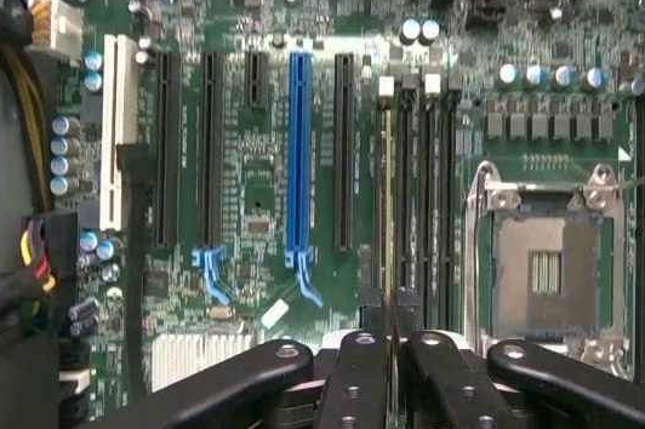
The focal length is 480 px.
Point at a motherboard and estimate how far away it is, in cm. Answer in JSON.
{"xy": [327, 192], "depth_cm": 22.3}
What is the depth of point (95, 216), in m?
0.22
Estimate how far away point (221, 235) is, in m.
0.22
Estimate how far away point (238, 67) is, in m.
0.22
